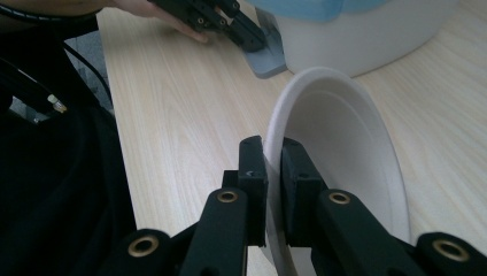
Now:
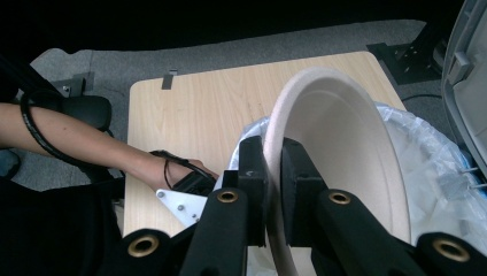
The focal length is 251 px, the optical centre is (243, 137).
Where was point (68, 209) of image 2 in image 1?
[53, 123]
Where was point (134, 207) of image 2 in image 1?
[119, 69]
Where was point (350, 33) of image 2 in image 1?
out of view
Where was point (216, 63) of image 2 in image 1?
hidden
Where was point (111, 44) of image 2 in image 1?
[88, 24]
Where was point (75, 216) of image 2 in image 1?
[62, 125]
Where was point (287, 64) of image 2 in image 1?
out of view
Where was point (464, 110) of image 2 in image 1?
out of view
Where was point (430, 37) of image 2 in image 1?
out of view
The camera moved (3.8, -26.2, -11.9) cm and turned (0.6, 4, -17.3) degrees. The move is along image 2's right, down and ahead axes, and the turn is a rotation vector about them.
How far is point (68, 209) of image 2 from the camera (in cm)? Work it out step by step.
In image 1: (53, 123)
Lens distortion: small
With the camera's turn undone = (53, 123) rotated by (-0.6, -4, 17.3) degrees = (38, 63)
Shift in y = 63 − 209 = -146 px
Pixels from centre = 63 − 137 = -74 px
Depth = (focal length × move down − pixels from centre × move ahead) / shift = (251 × (-26.2) − (-74) × (-11.9)) / (-146) = (-6576.2 − 880.6) / (-146) = -7456.8 / (-146) = 51.1 cm
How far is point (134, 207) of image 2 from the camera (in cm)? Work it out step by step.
In image 1: (119, 69)
Lens distortion: small
With the camera's turn undone = (119, 69) rotated by (-0.6, -4, 17.3) degrees = (124, 32)
Shift in y = 32 − 207 = -175 px
Pixels from centre = 32 − 137 = -105 px
Depth = (focal length × move down − pixels from centre × move ahead) / shift = (251 × (-26.2) − (-105) × (-11.9)) / (-175) = (-6576.2 − 1249.5) / (-175) = -7825.7 / (-175) = 44.7 cm
